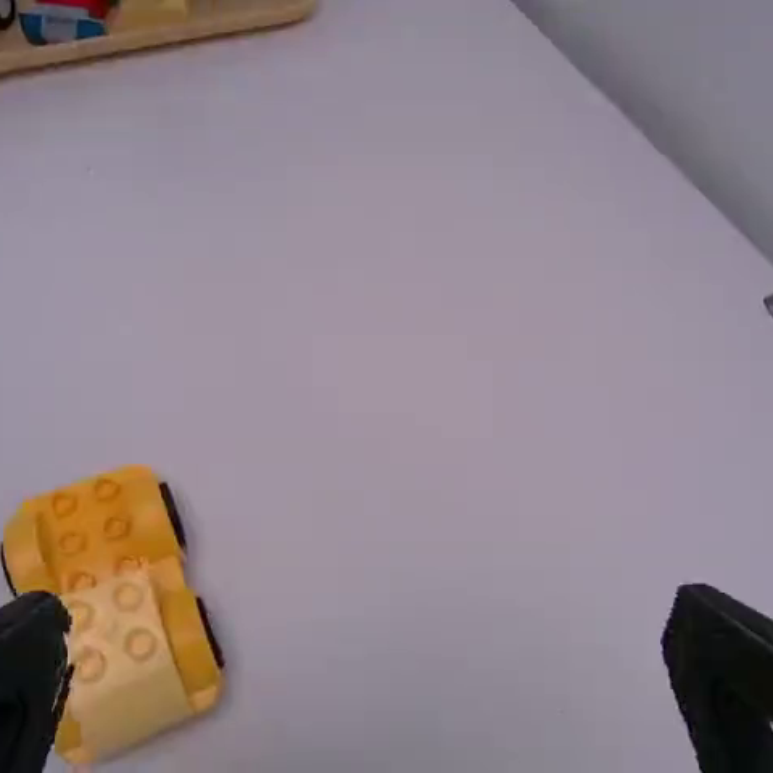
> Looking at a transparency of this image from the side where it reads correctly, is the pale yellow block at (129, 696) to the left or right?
Left
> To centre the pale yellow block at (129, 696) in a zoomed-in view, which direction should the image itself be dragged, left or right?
Right
